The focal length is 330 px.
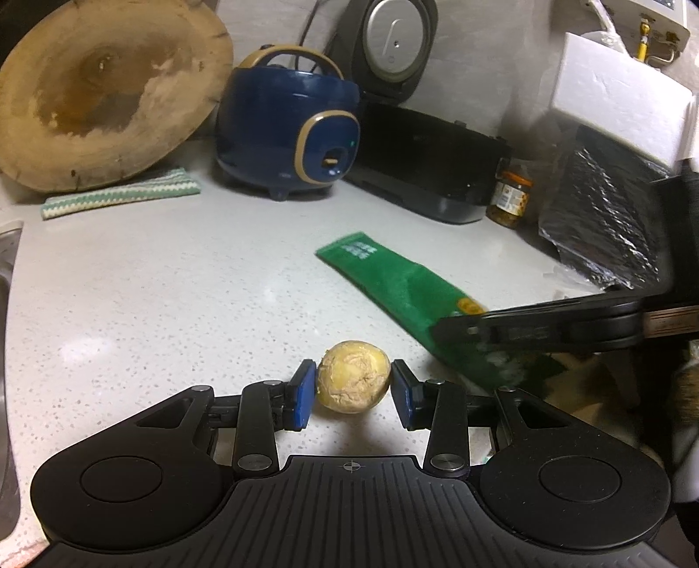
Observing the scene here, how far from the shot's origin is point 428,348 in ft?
0.80

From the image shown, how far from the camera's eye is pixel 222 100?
1.260 feet

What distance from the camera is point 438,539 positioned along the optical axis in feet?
0.13

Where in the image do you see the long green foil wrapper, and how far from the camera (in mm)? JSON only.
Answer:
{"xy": [392, 285], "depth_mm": 272}

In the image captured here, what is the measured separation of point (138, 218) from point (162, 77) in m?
0.22

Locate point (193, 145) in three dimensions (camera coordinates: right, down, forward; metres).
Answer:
(-0.263, -0.249, 0.477)

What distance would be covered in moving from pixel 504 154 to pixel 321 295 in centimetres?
45.5

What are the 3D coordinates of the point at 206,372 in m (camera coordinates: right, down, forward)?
(-0.085, 0.048, 0.181)

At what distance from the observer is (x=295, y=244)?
347mm

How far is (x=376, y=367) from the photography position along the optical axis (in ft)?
0.47

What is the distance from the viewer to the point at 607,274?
47.7cm

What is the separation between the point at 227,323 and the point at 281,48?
1.252 feet

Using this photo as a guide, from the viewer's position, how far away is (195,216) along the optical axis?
0.35m

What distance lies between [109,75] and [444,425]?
0.53 meters

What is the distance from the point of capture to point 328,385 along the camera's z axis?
141 mm

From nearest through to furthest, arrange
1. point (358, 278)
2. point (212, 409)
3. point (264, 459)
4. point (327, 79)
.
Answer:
point (264, 459), point (212, 409), point (358, 278), point (327, 79)

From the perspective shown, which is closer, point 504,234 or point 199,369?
point 199,369

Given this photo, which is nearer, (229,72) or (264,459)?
(264,459)
